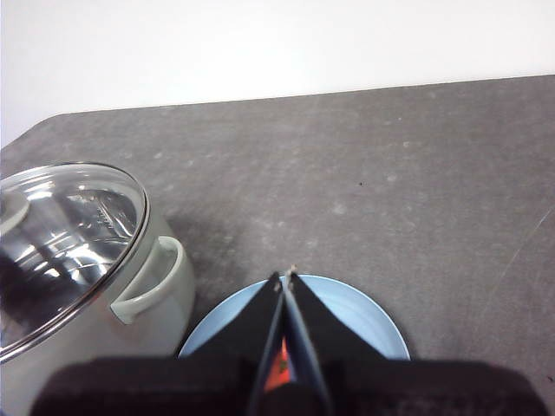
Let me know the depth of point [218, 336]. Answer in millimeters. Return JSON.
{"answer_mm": 86}
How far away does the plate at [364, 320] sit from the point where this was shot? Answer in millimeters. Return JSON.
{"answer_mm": 358}
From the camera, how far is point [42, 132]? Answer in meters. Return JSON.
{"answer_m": 0.901}
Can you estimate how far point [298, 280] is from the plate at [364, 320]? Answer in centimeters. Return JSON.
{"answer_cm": 25.9}
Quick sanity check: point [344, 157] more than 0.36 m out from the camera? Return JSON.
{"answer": true}
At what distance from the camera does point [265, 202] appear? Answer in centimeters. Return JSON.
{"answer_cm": 53.5}
